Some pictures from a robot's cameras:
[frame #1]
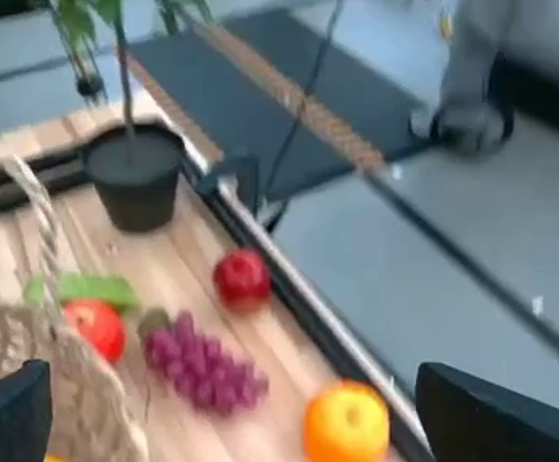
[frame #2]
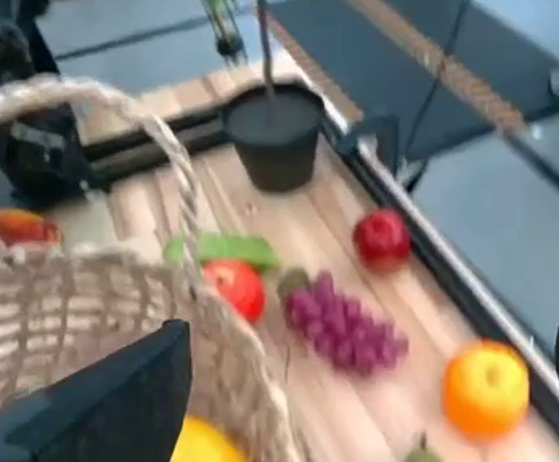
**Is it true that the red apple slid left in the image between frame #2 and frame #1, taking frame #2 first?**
yes

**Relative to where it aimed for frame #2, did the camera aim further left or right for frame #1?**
right

